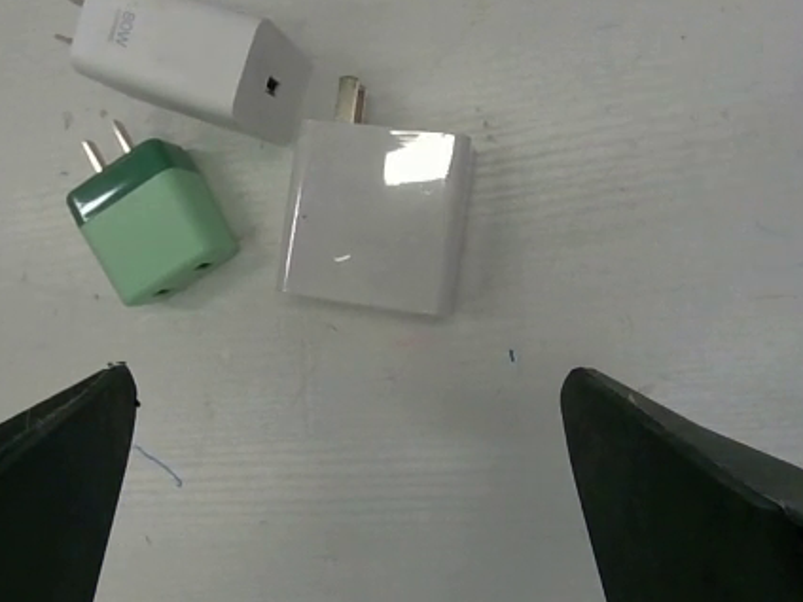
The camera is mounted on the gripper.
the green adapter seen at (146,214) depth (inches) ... 9.6
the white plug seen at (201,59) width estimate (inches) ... 1.2
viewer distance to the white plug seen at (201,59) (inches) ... 8.3
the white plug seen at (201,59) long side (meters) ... 0.073
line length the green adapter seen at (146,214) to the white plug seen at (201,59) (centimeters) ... 5.9
